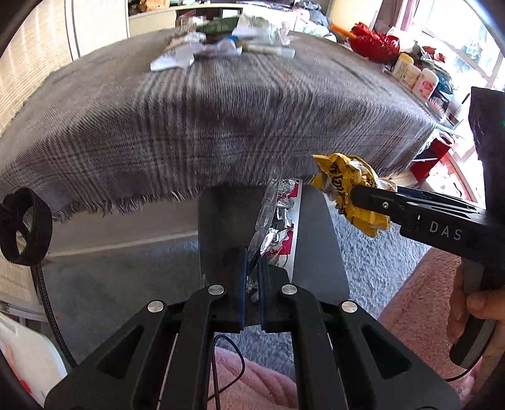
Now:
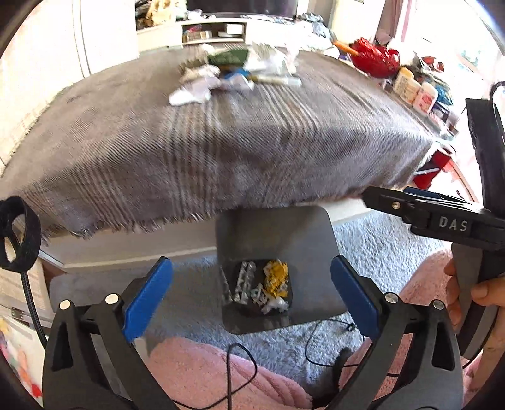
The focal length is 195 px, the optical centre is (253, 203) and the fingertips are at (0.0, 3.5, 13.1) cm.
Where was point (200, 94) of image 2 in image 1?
[183, 60]
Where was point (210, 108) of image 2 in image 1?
[192, 71]
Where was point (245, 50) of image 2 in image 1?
[236, 18]
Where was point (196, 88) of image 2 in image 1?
[179, 53]
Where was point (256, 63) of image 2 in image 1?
[246, 30]
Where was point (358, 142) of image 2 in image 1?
[357, 114]
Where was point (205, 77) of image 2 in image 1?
[190, 42]
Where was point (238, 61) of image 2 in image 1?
[227, 29]
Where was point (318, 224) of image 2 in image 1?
[314, 207]
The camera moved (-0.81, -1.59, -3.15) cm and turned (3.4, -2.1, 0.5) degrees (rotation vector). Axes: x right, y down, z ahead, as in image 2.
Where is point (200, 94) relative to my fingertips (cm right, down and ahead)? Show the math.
In image 1: (183, 60)
Lens distortion: too large to triangulate
Depth by eye ≈ 20.9 cm
Right of the camera ≈ -6.6 cm
Down from the camera ≈ -13.5 cm
From the fingertips = (right, down, depth) − fingertips = (-6.6, -13.5, 20.9) − (0.0, 3.5, 13.1) = (-6.6, -17.0, 7.8) cm
If I closed now, would that point be between the fingertips? no
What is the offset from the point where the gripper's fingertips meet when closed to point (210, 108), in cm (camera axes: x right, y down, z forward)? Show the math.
In image 1: (192, 71)
Lens distortion: too large to triangulate
Depth by eye ≈ 20.3 cm
Right of the camera ≈ -5.0 cm
Down from the camera ≈ -11.0 cm
From the fingertips = (right, down, depth) − fingertips = (-5.0, -11.0, 20.3) − (0.0, 3.5, 13.1) = (-5.0, -14.5, 7.2) cm
If I closed now, would that point be between the fingertips? no
